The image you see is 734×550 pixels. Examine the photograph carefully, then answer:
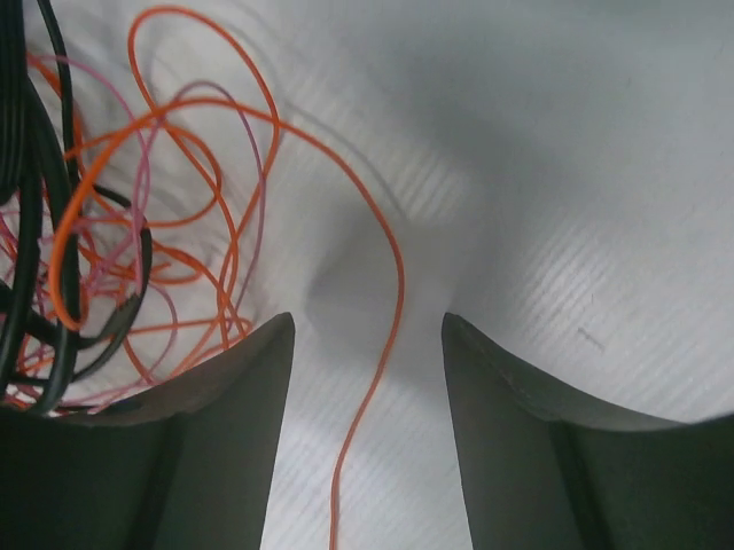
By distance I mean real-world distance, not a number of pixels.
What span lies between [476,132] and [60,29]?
0.152m

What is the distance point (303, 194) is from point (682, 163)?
11.6 cm

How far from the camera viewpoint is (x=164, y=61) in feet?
0.503

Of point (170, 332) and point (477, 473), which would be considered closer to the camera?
point (477, 473)

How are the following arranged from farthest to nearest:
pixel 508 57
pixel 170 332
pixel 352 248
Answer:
pixel 170 332 > pixel 352 248 > pixel 508 57

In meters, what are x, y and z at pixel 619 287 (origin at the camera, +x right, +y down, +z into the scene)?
(0.079, 0.002, 0.139)

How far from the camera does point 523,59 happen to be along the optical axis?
0.429ft

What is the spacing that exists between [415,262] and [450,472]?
0.261 feet

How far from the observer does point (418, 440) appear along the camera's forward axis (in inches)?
6.48

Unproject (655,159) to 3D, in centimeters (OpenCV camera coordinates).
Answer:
(8.4, -3.5, 12.9)

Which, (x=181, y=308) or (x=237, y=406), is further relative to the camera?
(x=181, y=308)

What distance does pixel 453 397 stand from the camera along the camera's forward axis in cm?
13.3

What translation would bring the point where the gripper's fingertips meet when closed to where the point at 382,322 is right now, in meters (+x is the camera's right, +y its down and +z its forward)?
(0.006, -0.003, 0.008)

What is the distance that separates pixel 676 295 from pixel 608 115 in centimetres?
5.8

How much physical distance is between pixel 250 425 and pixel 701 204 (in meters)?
0.139

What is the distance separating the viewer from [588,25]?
126 mm

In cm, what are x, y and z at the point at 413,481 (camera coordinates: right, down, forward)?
(1.7, 7.6, 16.9)

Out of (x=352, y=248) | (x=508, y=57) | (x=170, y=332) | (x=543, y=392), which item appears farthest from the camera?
(x=170, y=332)

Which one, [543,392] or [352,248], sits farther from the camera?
[352,248]

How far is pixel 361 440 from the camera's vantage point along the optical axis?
169 mm

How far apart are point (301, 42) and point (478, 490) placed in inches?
5.51

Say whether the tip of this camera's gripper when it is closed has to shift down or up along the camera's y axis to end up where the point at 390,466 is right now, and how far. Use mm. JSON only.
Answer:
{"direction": "down", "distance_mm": 53}

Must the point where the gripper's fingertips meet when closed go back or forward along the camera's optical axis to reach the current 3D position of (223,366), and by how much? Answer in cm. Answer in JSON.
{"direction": "back", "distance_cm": 5.0}

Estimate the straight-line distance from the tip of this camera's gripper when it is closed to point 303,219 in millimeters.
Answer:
45

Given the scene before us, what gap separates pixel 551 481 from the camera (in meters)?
0.062

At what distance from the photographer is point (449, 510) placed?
0.168m

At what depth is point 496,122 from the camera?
13.6cm
